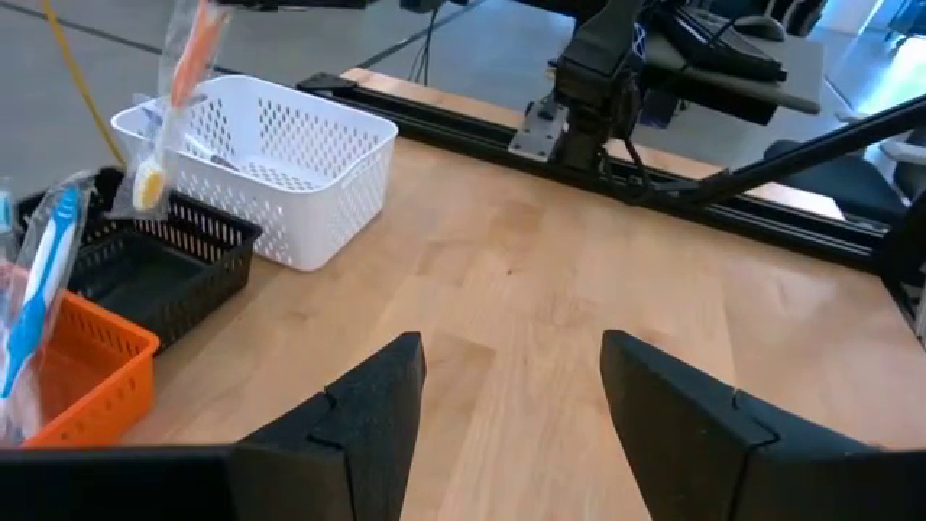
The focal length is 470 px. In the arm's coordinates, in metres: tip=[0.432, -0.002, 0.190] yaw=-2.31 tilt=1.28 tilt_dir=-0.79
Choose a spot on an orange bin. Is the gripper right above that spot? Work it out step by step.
Orange bin: at (73, 361)
Going straight down, the gripper lands: below the picture
Error right in the picture ≈ -0.227 m
Error up in the picture ≈ 0.117 m
Picture right, in the arm's axes = (cos(yaw), sin(yaw)) = (cos(-2.31), sin(-2.31)) = (-0.674, -0.739)
Picture up, in the arm's axes = (-sin(yaw), cos(yaw)) = (0.739, -0.674)
Move = error right * picture right + error up * picture up = -0.227 * (-0.674, -0.739) + 0.117 * (0.739, -0.674) = (0.239, 0.089) m
New position = tip + move = (0.432, -0.002) + (0.239, 0.089) = (0.671, 0.087) m
Distance to move = sqrt(0.239^2 + 0.089^2) = 0.255 m
Lined up (within 0.02 m)? 0.255 >= 0.02, so no
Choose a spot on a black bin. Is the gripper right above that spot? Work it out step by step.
Black bin: at (145, 253)
Going straight down, the gripper lands: below the picture
Error right in the picture ≈ -0.244 m
Error up in the picture ≈ 0.231 m
Picture right, in the arm's axes = (cos(yaw), sin(yaw)) = (cos(-2.31), sin(-2.31)) = (-0.674, -0.739)
Picture up, in the arm's axes = (-sin(yaw), cos(yaw)) = (0.739, -0.674)
Move = error right * picture right + error up * picture up = -0.244 * (-0.674, -0.739) + 0.231 * (0.739, -0.674) = (0.335, 0.025) m
New position = tip + move = (0.432, -0.002) + (0.335, 0.025) = (0.767, 0.023) m
Distance to move = sqrt(0.335^2 + 0.025^2) = 0.336 m
Lined up (within 0.02 m)? 0.336 >= 0.02, so no
